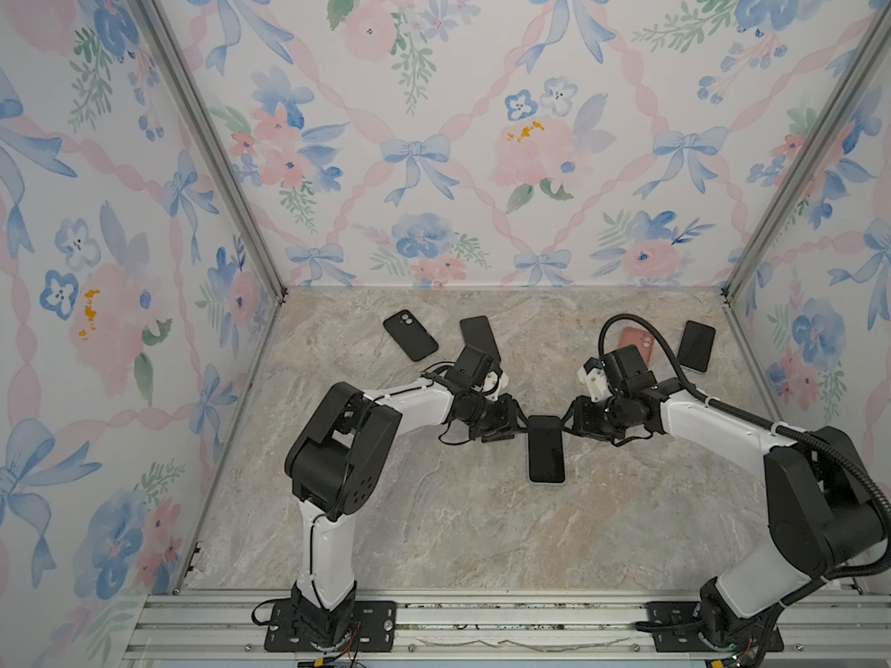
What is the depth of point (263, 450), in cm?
95.5
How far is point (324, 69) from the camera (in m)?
0.863
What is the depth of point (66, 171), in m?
0.612
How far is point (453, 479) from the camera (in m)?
0.919
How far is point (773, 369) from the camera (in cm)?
110.8
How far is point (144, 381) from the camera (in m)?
0.765
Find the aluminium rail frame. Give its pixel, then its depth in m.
(447, 643), 0.746 m
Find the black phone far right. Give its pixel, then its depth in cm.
(694, 349), 111.5 cm
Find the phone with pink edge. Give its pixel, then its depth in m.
(471, 328), 1.156 m
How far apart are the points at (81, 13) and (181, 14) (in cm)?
17.3
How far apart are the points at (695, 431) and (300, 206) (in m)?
0.928
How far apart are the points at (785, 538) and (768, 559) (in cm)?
8.6
